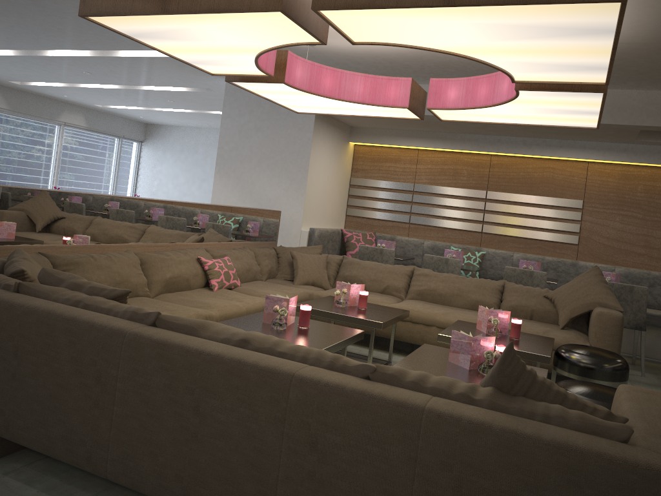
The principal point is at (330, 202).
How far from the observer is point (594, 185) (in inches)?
253

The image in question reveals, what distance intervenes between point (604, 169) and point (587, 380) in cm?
374

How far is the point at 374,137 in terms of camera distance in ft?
23.9

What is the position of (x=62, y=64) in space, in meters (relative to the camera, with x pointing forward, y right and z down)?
(7.32, -3.43, -1.77)

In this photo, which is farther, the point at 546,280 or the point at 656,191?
the point at 656,191

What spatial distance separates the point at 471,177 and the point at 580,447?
5.81 m

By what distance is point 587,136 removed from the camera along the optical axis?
19.8ft

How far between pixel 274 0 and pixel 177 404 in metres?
1.61

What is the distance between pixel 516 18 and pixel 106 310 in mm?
1881

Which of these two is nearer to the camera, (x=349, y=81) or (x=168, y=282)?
(x=168, y=282)

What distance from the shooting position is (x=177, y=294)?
12.7 ft

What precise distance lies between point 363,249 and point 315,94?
2223mm

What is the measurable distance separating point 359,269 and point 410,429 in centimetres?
371

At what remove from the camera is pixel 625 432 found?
4.61ft

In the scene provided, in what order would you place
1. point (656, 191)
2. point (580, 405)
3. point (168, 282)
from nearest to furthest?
point (580, 405) → point (168, 282) → point (656, 191)

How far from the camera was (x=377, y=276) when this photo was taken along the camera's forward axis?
5.10 m

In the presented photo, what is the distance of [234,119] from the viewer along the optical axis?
22.5 ft

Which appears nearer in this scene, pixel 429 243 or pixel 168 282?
pixel 168 282

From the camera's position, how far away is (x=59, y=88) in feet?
30.7

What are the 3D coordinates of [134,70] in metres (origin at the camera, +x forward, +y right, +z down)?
(7.08, -2.43, -1.65)

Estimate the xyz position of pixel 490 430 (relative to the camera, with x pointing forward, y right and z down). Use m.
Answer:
(1.41, 0.40, 0.56)

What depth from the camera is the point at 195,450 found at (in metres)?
1.73

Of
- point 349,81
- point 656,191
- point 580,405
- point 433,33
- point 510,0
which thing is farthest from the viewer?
point 656,191
